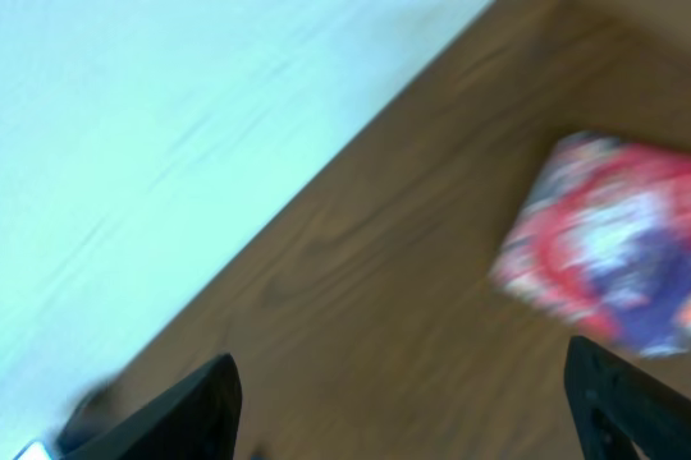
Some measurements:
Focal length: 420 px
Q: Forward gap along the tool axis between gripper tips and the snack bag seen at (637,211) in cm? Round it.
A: 19
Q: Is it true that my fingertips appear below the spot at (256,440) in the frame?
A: no
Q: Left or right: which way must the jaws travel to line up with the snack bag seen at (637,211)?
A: right
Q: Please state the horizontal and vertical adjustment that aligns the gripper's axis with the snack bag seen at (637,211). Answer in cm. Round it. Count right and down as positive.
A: [17, 4]
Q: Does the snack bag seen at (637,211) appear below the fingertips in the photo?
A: no
